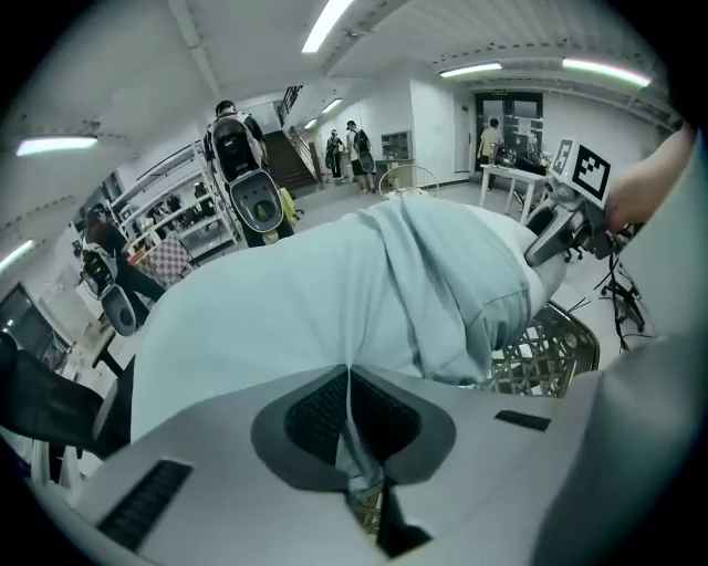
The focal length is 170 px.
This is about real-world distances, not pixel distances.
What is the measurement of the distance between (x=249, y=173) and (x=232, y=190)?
0.587ft

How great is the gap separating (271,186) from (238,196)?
261 millimetres

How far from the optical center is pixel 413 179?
327.1cm

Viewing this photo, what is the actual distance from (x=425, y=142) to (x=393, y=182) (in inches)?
46.04

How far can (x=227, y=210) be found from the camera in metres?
2.655

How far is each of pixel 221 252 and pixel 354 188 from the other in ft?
10.706

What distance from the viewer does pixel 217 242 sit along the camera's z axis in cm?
264.4

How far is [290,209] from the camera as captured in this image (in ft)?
5.903

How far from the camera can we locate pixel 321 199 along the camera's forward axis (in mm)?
3566

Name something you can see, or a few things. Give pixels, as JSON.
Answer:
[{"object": "pillowcase", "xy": [443, 289]}]

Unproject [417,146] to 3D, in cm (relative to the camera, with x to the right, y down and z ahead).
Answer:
(141.7, -286.3, 276.9)

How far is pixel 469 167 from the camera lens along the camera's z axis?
3664 mm

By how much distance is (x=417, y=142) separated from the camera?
270.2cm

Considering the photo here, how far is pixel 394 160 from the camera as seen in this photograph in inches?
122.91

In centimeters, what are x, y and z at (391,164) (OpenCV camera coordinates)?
(91.4, -264.4, 318.8)
